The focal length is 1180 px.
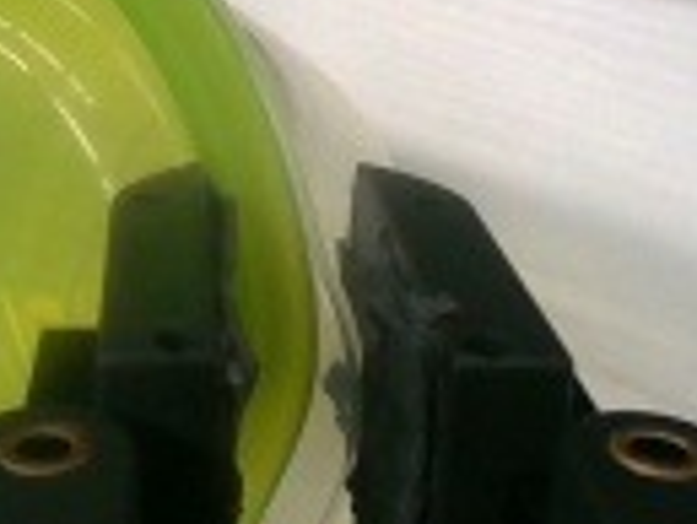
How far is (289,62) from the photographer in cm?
22.9

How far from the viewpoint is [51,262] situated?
133 millimetres

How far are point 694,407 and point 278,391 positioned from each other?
0.286 ft

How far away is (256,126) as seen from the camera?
0.394 ft

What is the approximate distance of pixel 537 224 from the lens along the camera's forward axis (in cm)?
19.6

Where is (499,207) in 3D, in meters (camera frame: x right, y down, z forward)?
(0.024, -0.009, 0.199)

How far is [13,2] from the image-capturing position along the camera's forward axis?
0.14 m

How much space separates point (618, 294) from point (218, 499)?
121mm

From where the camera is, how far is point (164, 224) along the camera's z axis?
9.5 cm

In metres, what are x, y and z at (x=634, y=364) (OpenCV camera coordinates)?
(0.041, 0.015, 0.180)

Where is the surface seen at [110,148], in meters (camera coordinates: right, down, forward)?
(-0.027, -0.013, 0.131)

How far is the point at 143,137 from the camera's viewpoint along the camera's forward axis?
12.9cm

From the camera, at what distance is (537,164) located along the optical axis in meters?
0.20

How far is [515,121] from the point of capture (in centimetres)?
20.9
